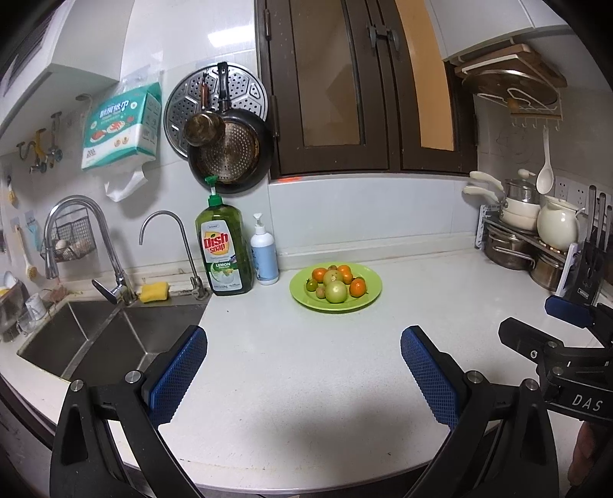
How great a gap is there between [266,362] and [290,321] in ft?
0.384

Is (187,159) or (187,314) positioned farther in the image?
(187,314)

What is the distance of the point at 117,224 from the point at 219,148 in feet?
1.433

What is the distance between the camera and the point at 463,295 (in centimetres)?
47.3

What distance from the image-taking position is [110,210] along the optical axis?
0.562 m

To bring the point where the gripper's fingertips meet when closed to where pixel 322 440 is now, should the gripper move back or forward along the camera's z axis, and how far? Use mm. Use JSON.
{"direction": "forward", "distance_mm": 101}

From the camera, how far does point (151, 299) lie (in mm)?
586

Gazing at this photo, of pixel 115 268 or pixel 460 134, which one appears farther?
pixel 460 134

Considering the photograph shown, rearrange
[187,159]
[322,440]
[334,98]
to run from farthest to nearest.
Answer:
[334,98]
[187,159]
[322,440]

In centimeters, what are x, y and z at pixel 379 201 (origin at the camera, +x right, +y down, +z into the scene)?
(21.6, -16.7, 63.6)

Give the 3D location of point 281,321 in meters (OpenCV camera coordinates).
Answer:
(-0.046, 0.126, 0.471)

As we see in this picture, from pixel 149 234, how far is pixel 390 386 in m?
0.734

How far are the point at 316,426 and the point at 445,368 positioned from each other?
0.255 meters

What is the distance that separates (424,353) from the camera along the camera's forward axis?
86mm

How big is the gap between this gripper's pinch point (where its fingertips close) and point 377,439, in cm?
23.0

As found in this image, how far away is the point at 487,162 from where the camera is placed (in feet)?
1.993

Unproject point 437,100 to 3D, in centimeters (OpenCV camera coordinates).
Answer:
(46.2, -54.9, 57.3)

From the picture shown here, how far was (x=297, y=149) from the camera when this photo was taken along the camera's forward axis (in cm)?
62.3

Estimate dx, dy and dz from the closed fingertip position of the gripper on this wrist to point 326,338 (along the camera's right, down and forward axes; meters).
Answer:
(0.042, 0.108, 0.283)

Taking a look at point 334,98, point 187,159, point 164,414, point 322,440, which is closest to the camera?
point 164,414

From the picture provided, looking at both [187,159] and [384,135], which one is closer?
[187,159]

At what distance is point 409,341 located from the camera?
0.102 metres

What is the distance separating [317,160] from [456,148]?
519mm

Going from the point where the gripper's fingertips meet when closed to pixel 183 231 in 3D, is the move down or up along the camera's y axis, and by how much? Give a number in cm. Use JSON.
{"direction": "up", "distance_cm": 10.5}

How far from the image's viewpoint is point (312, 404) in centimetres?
28.6

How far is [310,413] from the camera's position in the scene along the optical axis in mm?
272

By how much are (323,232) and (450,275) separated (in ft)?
1.266
